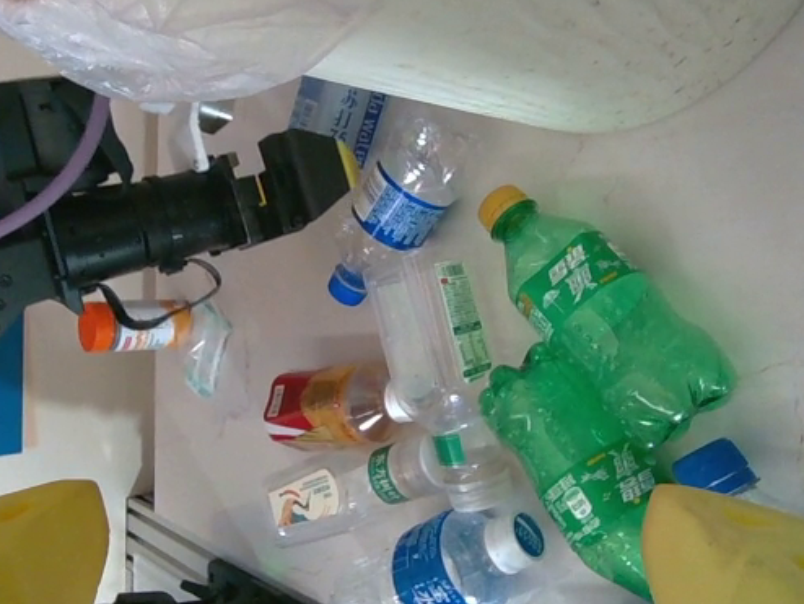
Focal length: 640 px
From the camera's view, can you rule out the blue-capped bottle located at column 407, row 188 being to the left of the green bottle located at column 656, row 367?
no
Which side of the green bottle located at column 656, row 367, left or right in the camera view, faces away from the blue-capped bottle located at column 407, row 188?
right
